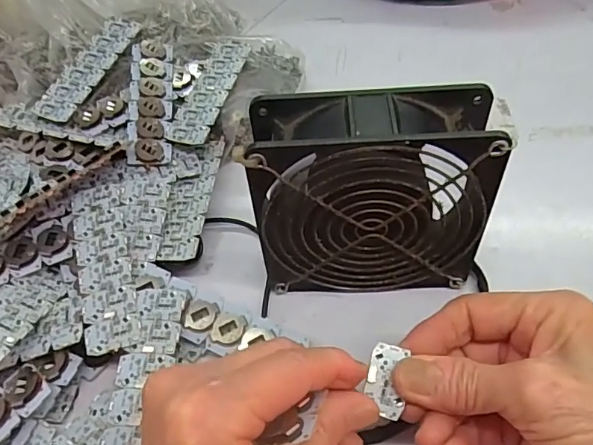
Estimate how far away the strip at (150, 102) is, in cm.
35.4
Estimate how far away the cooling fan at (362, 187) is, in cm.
26.6
